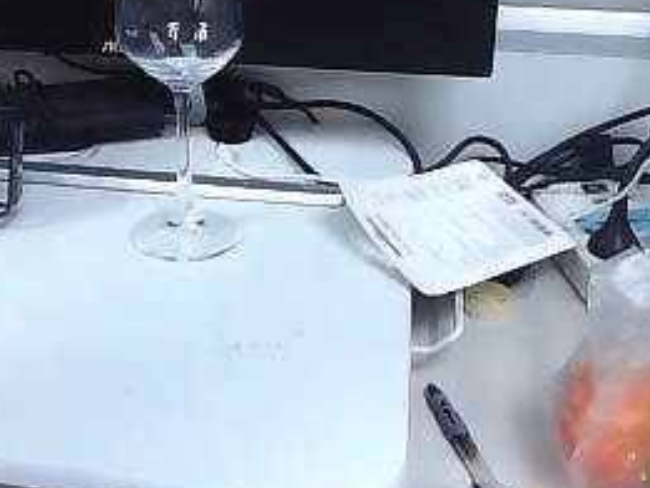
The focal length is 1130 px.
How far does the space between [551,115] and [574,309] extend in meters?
0.193

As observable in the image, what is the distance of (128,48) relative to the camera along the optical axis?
2.268 ft

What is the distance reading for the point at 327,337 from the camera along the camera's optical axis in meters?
0.658

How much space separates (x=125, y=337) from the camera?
2.129 feet

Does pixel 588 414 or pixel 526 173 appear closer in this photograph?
pixel 588 414

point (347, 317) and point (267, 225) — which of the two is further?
point (267, 225)

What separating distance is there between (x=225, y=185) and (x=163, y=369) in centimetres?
22.6

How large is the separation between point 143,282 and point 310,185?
16.9cm

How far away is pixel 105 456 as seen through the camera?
22.01 inches

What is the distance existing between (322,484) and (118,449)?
103 millimetres

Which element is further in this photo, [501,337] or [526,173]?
[526,173]

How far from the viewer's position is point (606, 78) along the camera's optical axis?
0.905 meters

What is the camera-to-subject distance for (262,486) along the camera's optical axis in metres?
0.544

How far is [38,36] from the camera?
821mm

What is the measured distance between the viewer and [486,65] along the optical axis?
0.789 meters

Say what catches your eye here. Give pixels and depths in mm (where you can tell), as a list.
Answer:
- wine glass [183,63]
- pen [479,466]: 645 mm

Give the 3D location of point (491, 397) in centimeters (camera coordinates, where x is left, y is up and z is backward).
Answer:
(-10.3, -9.5, -70.7)

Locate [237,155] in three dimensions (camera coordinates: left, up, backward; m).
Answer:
(0.067, 0.068, -0.868)
